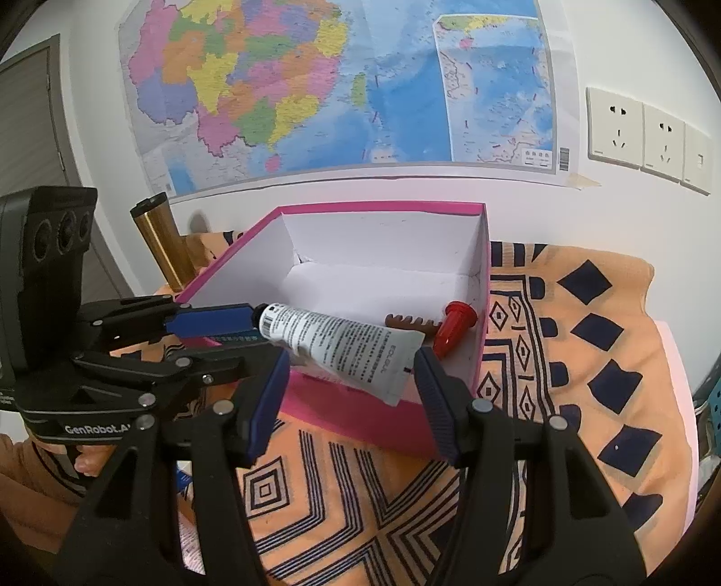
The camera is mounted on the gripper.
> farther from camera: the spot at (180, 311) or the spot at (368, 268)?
the spot at (368, 268)
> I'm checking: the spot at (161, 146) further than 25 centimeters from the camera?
yes
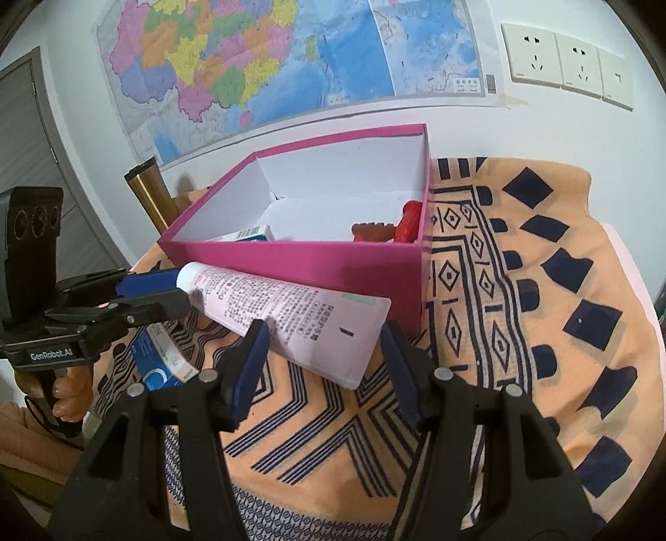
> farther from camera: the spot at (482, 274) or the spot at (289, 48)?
the spot at (289, 48)
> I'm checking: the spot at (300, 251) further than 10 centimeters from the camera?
yes
